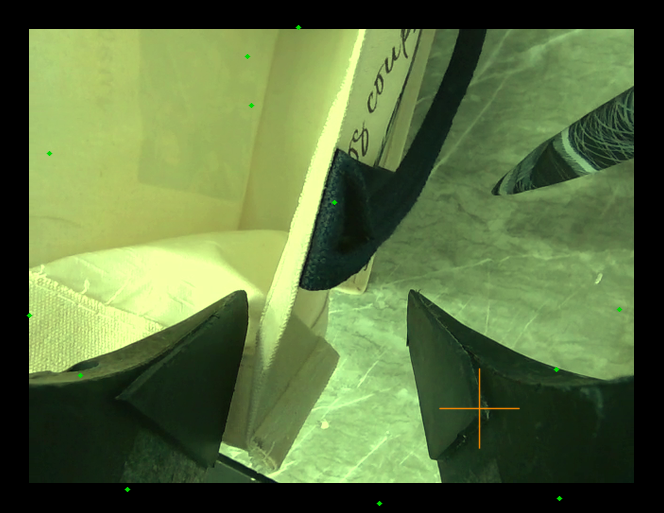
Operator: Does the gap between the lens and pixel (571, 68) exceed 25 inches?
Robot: No
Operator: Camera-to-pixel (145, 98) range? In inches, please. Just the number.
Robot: 8.4
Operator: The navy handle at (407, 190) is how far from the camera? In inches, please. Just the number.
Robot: 7.6
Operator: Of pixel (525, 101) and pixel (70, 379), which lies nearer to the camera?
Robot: pixel (70, 379)
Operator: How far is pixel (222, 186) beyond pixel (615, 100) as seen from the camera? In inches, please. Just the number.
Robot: 6.4
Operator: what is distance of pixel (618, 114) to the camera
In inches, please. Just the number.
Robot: 5.5
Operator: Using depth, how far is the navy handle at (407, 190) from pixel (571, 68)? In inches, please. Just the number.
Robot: 8.4
